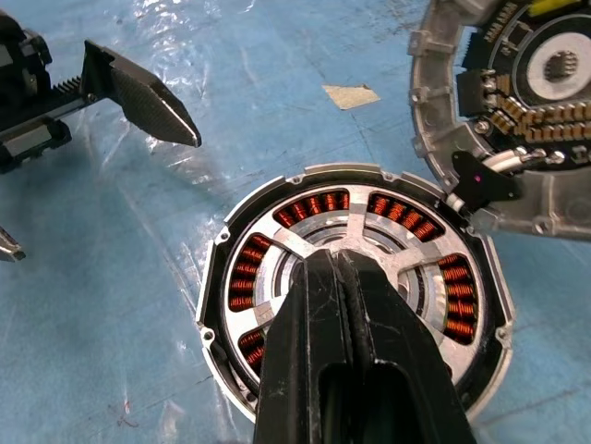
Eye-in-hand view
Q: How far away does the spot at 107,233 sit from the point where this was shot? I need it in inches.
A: Somewhere near 7.1 in.
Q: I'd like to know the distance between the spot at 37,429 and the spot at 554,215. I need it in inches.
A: Close to 7.3 in.
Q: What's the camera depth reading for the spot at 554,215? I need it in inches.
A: 3.9 in, roughly.
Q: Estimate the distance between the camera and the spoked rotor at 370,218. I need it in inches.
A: Close to 5.0 in.
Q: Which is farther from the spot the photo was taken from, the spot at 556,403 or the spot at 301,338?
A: The spot at 556,403.
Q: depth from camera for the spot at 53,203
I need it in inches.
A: Depth: 7.6 in.
